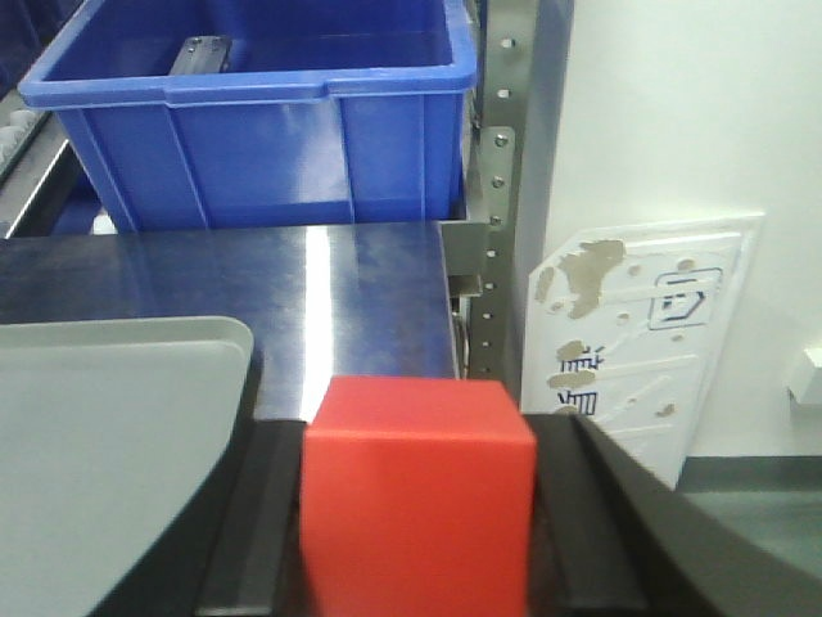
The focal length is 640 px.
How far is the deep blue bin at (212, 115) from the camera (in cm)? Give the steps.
Real span ≈ 32.0 cm
Opposite edges: (58, 115), (464, 115)
Span in the image = 464 - 58 = 406 px
Distance = focal length × real span / span in the image = 640 × 32.0 / 406 = 50.4 cm
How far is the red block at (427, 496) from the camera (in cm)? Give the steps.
Real span ≈ 3.3 cm
Opposite edges: (299, 496), (534, 496)
Span in the image = 534 - 299 = 235 px
Distance = focal length × real span / span in the image = 640 × 3.3 / 235 = 9.0 cm
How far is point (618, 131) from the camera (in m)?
0.783
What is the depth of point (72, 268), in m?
0.541
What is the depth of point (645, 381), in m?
1.016
